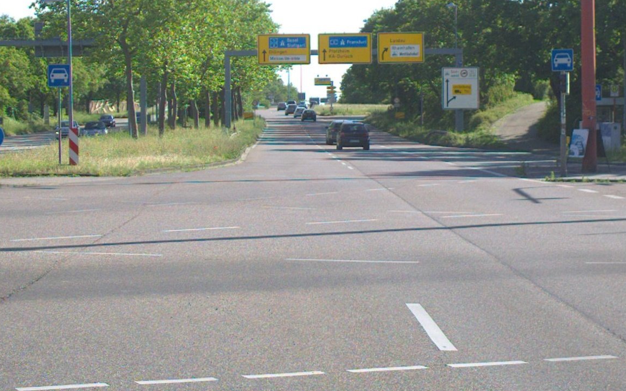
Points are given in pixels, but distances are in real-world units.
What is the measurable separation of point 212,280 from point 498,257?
13.8ft

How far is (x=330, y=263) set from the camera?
19930 mm

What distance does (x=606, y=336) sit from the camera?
44.6 ft

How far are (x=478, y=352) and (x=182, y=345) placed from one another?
2.04m

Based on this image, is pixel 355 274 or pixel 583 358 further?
pixel 355 274

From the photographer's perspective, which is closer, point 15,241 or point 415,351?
point 415,351

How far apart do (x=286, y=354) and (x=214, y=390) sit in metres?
1.61

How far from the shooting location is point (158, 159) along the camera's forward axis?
5213cm

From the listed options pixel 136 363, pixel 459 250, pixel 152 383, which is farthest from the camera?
pixel 459 250

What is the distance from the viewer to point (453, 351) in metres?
12.7

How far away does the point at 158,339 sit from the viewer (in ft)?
43.2

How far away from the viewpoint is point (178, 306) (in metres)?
15.5

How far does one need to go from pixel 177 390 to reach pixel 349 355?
74.2 inches

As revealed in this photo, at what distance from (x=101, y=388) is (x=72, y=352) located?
5.25 feet

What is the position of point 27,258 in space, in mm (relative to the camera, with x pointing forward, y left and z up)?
(20387, 3141, -692)

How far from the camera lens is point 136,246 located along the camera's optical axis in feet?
73.0

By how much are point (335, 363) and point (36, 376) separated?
198cm

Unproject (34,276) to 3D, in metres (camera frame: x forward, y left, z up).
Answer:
(18.19, 2.73, -0.79)

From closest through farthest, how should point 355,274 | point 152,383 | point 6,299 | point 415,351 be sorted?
point 152,383 < point 415,351 < point 6,299 < point 355,274

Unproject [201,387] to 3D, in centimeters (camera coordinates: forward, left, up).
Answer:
(1105, 66, -113)

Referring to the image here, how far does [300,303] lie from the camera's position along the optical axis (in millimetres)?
15687

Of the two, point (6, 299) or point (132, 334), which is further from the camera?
point (6, 299)

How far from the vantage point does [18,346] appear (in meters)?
12.7
